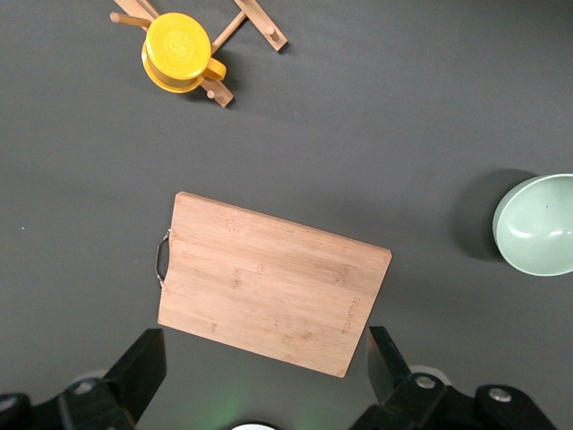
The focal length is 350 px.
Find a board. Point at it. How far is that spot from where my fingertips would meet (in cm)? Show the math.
Where the fingertips would meet: pixel (267, 350), depth ≈ 16.4 cm
Board: pixel (257, 282), depth ≈ 54.3 cm
Forward = object depth − fingertip depth = 54.3 − 16.4 = 37.9 cm
Right of the fingertips ≈ -3.9 cm
Down from the fingertips ≈ 3.7 cm
Straight-line distance = √(forward² + right² + down²) = √(37.9² + (-3.9)² + 3.7²) = 38.3 cm
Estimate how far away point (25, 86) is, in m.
0.501
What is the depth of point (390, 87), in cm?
44.8
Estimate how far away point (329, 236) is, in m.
0.508
